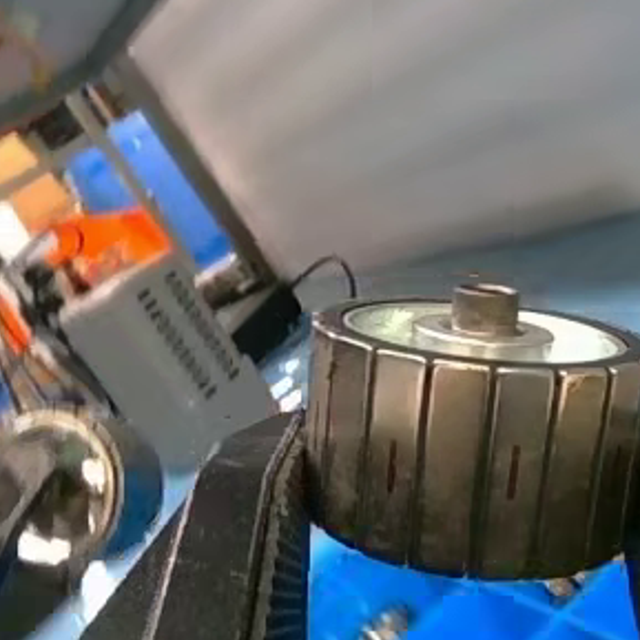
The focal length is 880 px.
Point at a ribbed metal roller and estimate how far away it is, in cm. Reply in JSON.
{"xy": [472, 419], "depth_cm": 7.9}
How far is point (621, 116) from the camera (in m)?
0.677
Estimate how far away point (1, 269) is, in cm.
110.5
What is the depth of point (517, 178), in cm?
80.4
